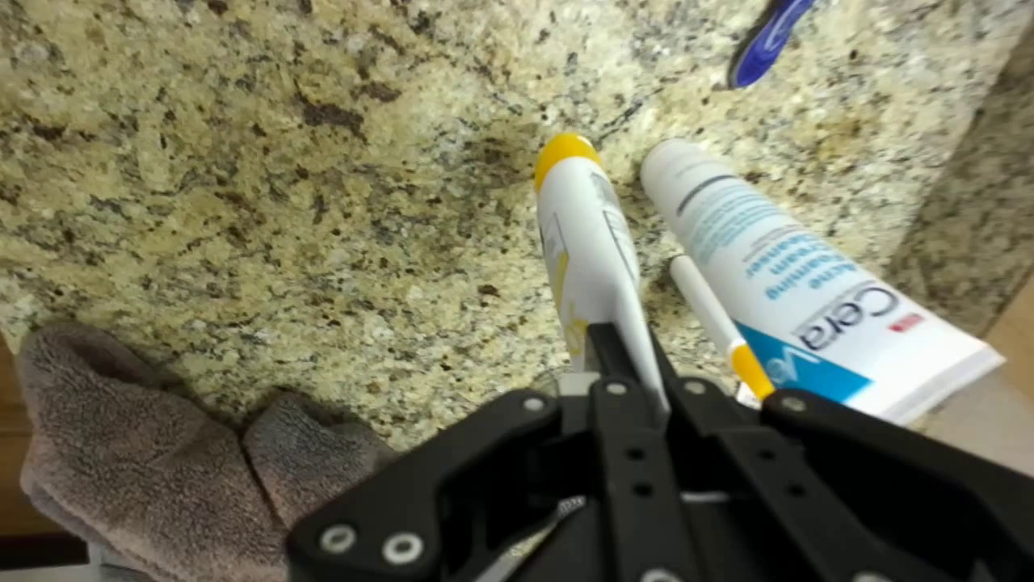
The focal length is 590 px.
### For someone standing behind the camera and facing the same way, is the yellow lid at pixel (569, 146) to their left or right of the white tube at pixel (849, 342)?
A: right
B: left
B: left

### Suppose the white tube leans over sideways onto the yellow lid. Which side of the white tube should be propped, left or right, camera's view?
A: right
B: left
B: left

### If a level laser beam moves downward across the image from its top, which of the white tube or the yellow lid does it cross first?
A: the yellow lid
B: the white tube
A: the yellow lid

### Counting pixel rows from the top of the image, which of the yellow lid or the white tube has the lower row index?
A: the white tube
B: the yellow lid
B: the yellow lid

